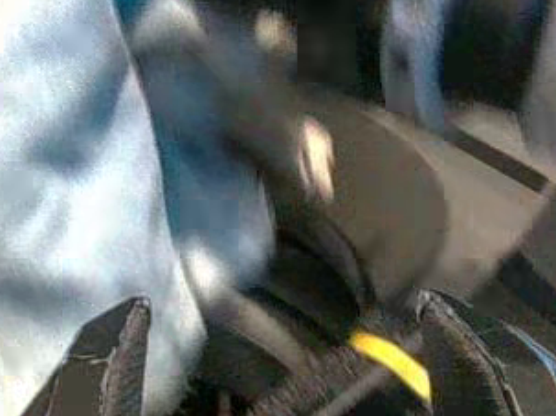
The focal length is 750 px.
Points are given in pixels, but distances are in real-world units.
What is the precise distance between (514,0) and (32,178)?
0.136 metres

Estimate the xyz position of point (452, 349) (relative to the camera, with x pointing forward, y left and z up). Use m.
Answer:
(0.097, -0.022, -0.018)

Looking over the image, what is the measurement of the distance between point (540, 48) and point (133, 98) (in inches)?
4.66

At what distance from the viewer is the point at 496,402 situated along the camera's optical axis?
8.3cm

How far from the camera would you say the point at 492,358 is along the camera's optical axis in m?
0.089

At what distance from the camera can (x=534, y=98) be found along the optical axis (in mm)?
178

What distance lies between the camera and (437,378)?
0.103 meters

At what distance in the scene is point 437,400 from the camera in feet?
0.340

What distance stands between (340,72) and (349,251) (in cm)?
14.5

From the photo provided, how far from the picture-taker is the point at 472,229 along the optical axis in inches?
12.38

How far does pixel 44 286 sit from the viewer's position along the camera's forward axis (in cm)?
22.4

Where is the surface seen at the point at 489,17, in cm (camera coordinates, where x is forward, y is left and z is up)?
(17.6, -4.7, 4.3)

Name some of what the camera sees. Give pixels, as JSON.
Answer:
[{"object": "garment", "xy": [33, 195]}]

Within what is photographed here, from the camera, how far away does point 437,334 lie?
10.3cm

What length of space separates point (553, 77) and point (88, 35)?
0.398 feet
